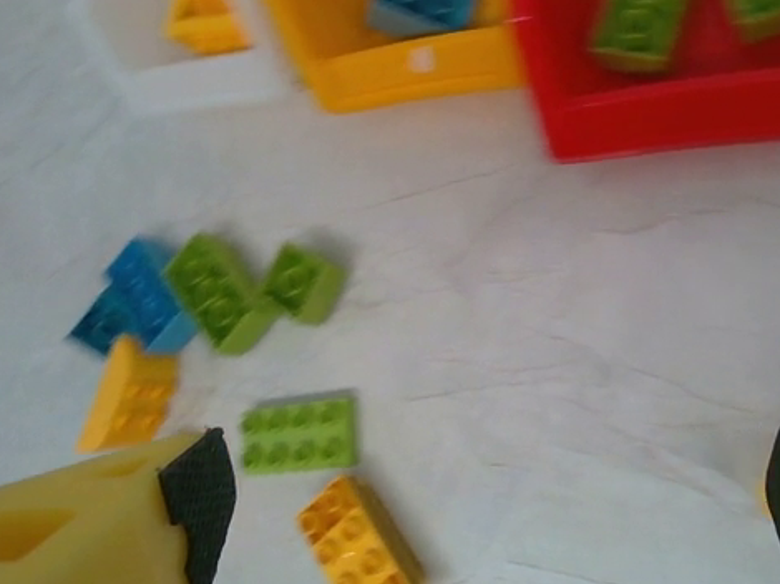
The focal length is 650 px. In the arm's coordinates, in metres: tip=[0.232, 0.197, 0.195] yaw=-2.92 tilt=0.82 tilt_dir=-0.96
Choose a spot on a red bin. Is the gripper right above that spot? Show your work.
Red bin: at (694, 118)
Where the gripper would land: (676, 428)
Gap right in the picture ≈ 0.022 m
Gap up in the picture ≈ 0.112 m
Picture right, in the arm's axes = (cos(yaw), sin(yaw)) = (cos(-2.92), sin(-2.92)) = (-0.976, -0.220)
Picture up, in the arm's axes = (-sin(yaw), cos(yaw)) = (0.220, -0.976)
Move = gap right × picture right + gap up × picture up = 0.022 × (-0.976, -0.220) + 0.112 × (0.220, -0.976) = (0.003, -0.114) m
Goal = tip + move = (0.232, 0.197) + (0.003, -0.114) = (0.235, 0.083) m
Length of the move = √(0.003² + (-0.114)²) = 0.114 m
Lined up (within 0.02 m)? 0.114 ≥ 0.02, so no
